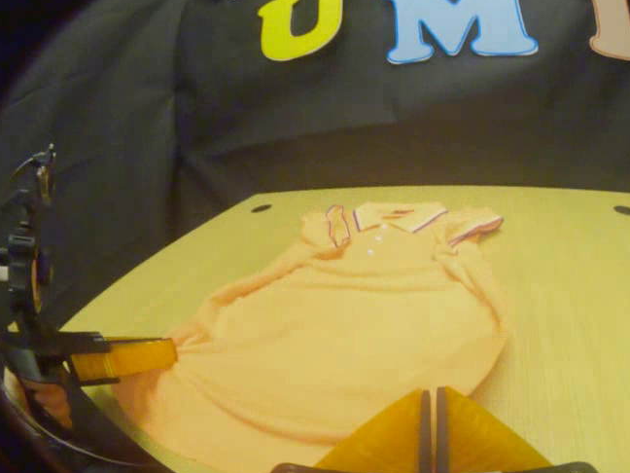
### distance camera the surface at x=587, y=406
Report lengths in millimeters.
132 mm.

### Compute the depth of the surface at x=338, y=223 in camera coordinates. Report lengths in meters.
0.531 m.

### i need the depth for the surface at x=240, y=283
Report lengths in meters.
0.420 m.

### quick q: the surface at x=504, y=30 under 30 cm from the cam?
No.

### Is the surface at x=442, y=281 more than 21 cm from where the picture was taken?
Yes.

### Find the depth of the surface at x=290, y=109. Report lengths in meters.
0.831 m.

